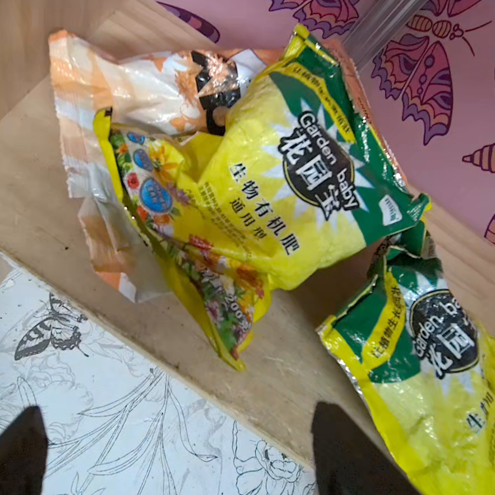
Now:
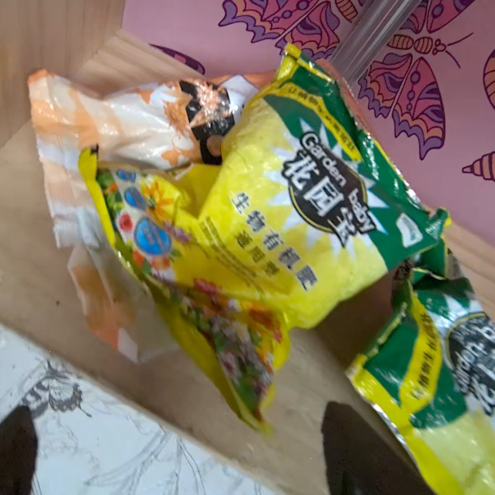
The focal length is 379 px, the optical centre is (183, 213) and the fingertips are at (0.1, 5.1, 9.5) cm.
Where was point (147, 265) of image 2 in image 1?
[149, 220]
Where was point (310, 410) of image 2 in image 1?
[284, 361]
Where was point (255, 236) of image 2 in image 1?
[248, 203]
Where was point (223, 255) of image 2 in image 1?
[218, 218]
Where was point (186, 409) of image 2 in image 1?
[174, 349]
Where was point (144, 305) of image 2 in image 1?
[144, 255]
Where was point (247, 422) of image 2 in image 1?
[225, 360]
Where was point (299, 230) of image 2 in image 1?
[288, 201]
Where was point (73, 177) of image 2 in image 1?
[87, 135]
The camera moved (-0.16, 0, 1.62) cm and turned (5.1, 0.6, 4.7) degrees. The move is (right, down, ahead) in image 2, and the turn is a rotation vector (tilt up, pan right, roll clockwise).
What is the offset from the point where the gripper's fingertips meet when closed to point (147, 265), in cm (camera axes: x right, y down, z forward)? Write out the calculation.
Same point in image 1: (149, 220)
Lens distortion: small
Corrected for the turn = (149, 220) rotated by (-5.1, -0.6, -4.7) degrees = (147, 257)
Shift in y = 257 - 265 = -8 px, too small to triangulate
Estimated depth ≈ 12.5 cm
Right of the camera = (x - centre x) × depth / focal length = (147 - 183) × 12.5 / 379 = -1.2 cm
Down from the camera = (y - centre y) × depth / focal length = (265 - 213) × 12.5 / 379 = 1.7 cm
From the fingertips = (right, down, depth) - fingertips = (-1.2, 1.7, 12.5) - (0.1, 5.1, 9.5) = (-1.3, -3.4, 3.0) cm
If I closed now, would that point be between the fingertips? no
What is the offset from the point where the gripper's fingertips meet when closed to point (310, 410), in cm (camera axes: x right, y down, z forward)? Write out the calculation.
Same point in image 1: (284, 361)
Lens distortion: small, but non-square pixels can throw off triangulation
Estimated depth ≈ 17.9 cm
Right of the camera ≈ 6.0 cm
Down from the camera ≈ 8.7 cm
From the fingertips = (right, down, depth) - fingertips = (6.0, 8.7, 17.9) - (0.1, 5.1, 9.5) = (5.9, 3.6, 8.4) cm
If I closed now, would that point be between the fingertips? no
